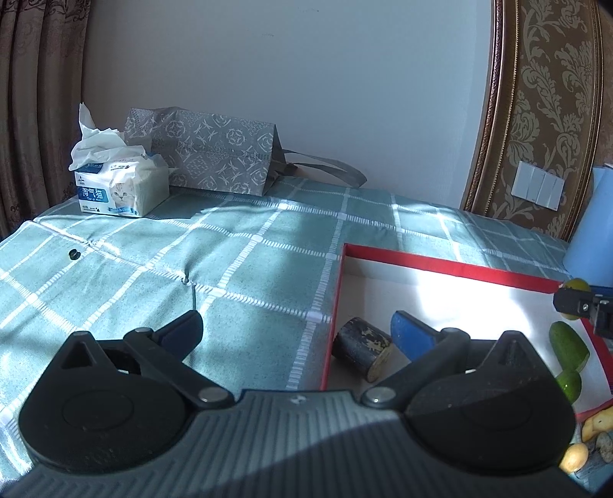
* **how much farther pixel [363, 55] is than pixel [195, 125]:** 0.14 m
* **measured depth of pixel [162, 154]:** 0.43 m
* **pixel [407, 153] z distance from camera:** 0.64 m
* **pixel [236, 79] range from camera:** 0.65 m
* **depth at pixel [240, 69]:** 0.63 m
